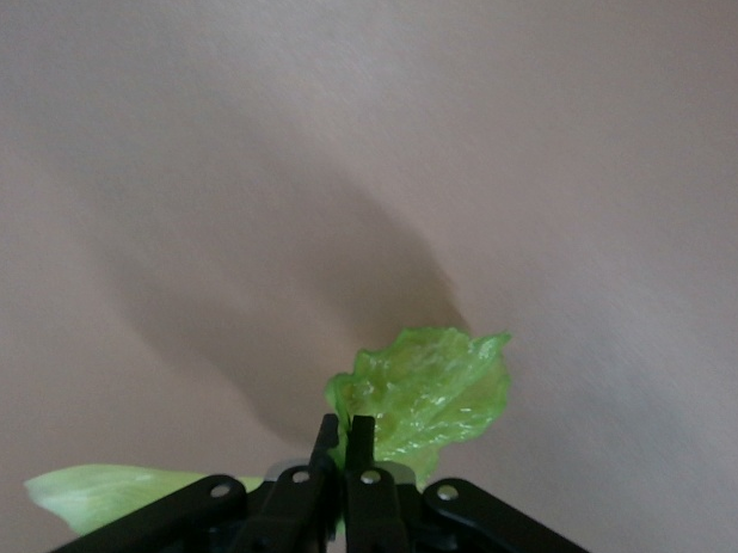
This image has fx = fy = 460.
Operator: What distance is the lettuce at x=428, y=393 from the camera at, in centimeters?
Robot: The lettuce at x=428, y=393 sits about 16.5 centimeters away.
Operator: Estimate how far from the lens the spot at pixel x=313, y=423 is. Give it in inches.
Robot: It's about 9.6 inches away.
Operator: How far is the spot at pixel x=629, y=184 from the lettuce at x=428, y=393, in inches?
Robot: 5.2 inches
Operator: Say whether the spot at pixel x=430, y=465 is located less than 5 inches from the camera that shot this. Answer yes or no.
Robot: No
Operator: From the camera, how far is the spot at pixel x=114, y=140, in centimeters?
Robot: Estimated at 22.3 centimeters.
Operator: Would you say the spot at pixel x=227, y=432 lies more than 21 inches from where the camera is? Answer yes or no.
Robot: No
